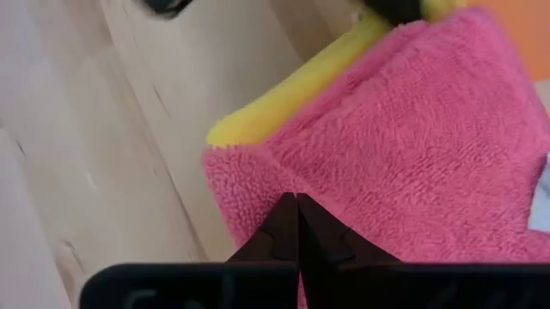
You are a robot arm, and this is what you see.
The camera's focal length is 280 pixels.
Q1. Check: point (100, 266) nearer than 0.31 meters to camera?
(A) Yes (B) No
A1. A

Q2. Which is farther from the spot the photo was taken from, point (369, 136) or point (89, 87)?
(A) point (369, 136) (B) point (89, 87)
A2. B

Q3. Range to point (529, 161)?
(A) 0.124 meters (B) 0.079 meters (C) 0.050 meters (D) 0.195 meters
A3. A

Q4. What's the camera depth reading for point (488, 260)?
(A) 0.211 meters (B) 0.644 meters (C) 0.368 meters (D) 0.121 meters
A4. D

Q5. distance camera point (62, 275)
(A) 0.175 meters (B) 0.102 meters (C) 0.300 meters
A5. A

